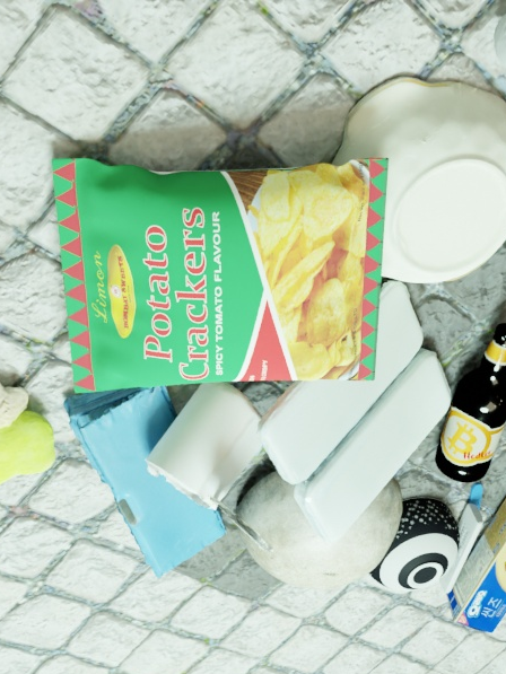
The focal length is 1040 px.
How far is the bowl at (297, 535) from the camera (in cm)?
107.8
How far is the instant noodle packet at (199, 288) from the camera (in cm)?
83.0
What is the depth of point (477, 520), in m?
1.236
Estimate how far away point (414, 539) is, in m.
1.153
